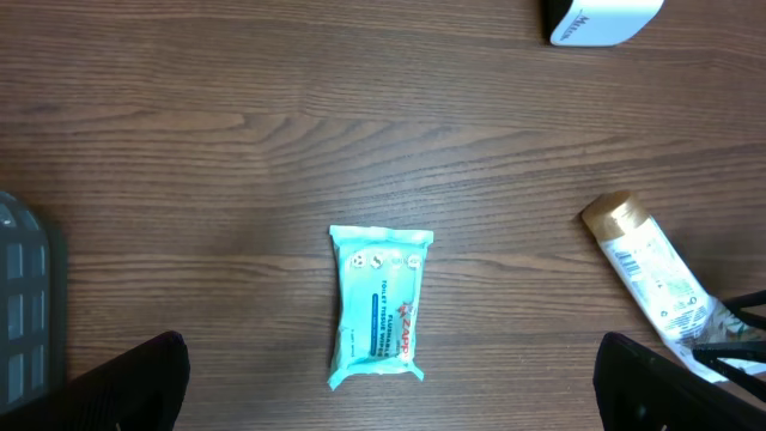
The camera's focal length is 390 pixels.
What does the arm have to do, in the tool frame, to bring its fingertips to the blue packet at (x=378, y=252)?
left: 0.005 m, down: 0.094 m, forward: 0.203 m

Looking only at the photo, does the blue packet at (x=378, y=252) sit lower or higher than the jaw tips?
higher

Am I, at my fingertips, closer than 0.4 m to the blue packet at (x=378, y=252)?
yep

